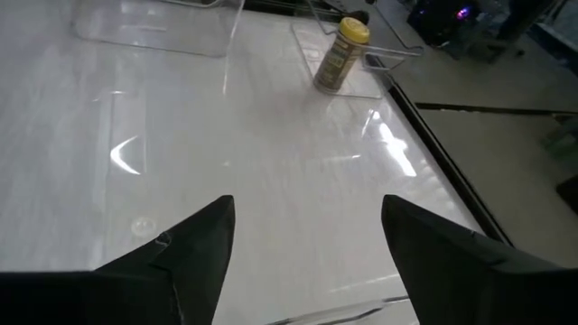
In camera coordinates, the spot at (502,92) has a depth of 2.885 metres.
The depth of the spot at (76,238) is 0.264 metres.
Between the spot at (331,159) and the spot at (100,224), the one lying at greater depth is the spot at (331,159).
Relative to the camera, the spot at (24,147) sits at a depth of 0.298 metres.
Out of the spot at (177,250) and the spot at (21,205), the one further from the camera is the spot at (21,205).
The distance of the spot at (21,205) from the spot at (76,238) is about 0.060 metres.
